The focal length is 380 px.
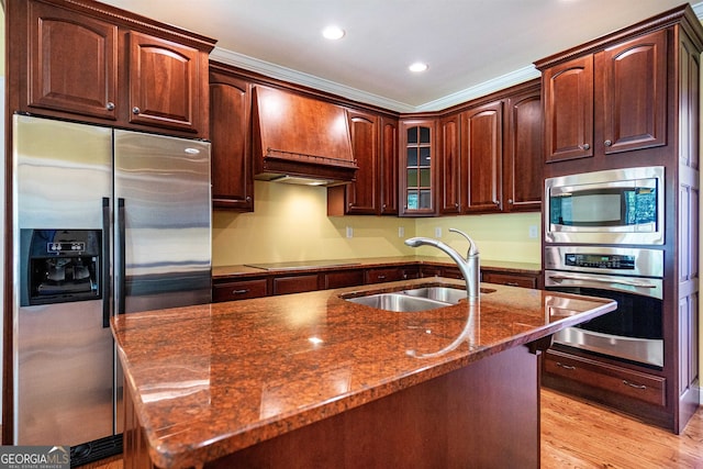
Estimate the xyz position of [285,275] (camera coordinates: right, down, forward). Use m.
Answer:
(-0.51, 0.31, 2.94)

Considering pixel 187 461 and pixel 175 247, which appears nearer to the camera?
pixel 187 461

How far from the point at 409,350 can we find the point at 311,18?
2404mm

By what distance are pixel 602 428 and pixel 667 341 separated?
659 mm

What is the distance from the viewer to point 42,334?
193cm

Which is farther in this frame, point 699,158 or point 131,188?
point 699,158

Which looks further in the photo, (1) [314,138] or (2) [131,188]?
(1) [314,138]

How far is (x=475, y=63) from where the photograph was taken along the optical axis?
326 cm

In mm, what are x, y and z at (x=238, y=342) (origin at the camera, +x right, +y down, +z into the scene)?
(-298, 285, 1011)

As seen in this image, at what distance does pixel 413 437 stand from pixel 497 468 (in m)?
0.48

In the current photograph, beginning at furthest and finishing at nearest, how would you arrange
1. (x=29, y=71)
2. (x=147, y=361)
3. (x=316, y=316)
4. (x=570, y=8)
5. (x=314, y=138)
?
(x=314, y=138) → (x=570, y=8) → (x=29, y=71) → (x=316, y=316) → (x=147, y=361)

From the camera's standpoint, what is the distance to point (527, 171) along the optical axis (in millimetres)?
3264

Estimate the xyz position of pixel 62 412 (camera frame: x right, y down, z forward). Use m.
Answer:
(-1.50, 0.92, 1.98)

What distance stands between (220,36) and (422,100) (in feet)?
7.37

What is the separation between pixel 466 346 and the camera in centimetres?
95

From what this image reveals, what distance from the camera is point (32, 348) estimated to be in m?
1.91

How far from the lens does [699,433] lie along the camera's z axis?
225 cm

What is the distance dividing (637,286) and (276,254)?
2.78 metres

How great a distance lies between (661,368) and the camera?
2320 mm

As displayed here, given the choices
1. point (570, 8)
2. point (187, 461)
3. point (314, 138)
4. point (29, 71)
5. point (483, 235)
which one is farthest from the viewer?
point (483, 235)

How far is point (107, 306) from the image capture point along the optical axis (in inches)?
82.2

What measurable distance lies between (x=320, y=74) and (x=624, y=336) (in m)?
3.14

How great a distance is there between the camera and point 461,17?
8.32 ft
